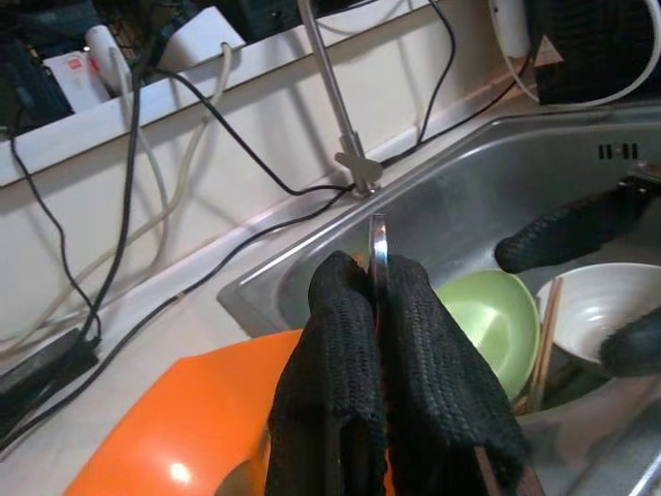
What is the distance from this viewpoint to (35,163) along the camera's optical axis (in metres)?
0.421

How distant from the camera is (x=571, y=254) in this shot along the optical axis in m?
0.212

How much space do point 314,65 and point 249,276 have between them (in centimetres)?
31.2

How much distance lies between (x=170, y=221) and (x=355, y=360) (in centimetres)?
51.3

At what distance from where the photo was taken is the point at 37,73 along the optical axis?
45.8 centimetres

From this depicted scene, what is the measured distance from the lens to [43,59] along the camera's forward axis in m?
0.460

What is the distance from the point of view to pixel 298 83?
579 millimetres

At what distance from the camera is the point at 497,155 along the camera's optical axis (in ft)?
2.003

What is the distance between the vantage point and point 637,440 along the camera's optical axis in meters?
0.191

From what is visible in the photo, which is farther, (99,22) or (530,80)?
(530,80)

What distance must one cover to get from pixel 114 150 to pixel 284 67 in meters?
0.244

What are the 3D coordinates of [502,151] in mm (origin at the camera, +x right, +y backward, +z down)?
(249, -608, -141)

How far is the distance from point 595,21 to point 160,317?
0.660 metres

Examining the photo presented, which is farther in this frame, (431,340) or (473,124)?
(473,124)

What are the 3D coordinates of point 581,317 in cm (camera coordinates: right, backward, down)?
(25.8, -42.7, 7.3)

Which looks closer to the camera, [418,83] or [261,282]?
[261,282]

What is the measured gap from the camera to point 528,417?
22.6 cm
